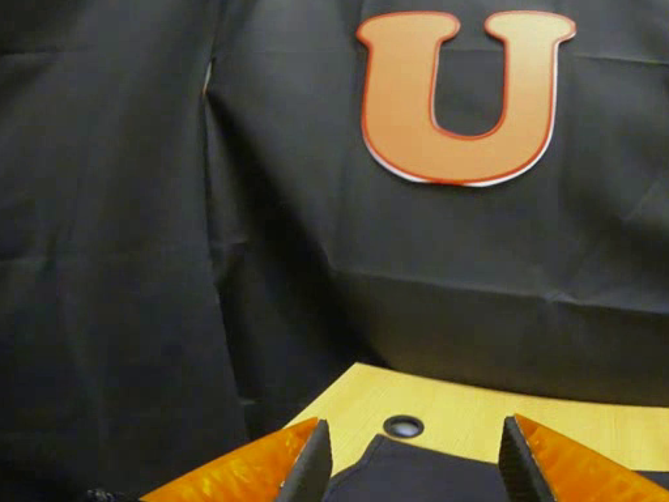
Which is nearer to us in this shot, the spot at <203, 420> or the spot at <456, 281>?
The spot at <456, 281> is the nearer one.

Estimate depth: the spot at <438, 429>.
About 49.4 centimeters from the camera.

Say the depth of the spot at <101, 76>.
Looks like 52.5 centimeters.

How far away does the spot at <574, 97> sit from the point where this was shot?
44.6 centimeters.

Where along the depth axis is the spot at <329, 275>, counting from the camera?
The camera is 64.7 centimeters from the spot at <329, 275>.

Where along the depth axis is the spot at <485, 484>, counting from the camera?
Estimated at 37.0 centimeters.

